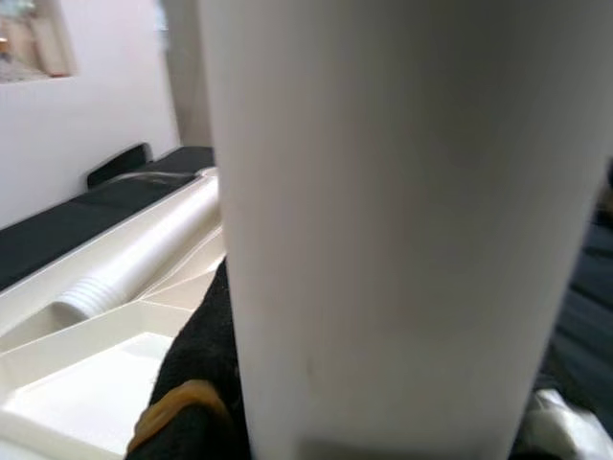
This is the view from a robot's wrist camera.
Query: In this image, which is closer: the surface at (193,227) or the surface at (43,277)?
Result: surface at (43,277)
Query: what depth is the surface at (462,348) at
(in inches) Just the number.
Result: 2
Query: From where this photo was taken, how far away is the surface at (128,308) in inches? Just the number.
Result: 14
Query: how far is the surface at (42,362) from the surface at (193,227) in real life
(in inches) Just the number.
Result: 9
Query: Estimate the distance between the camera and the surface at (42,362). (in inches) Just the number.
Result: 12
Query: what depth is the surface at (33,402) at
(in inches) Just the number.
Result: 11
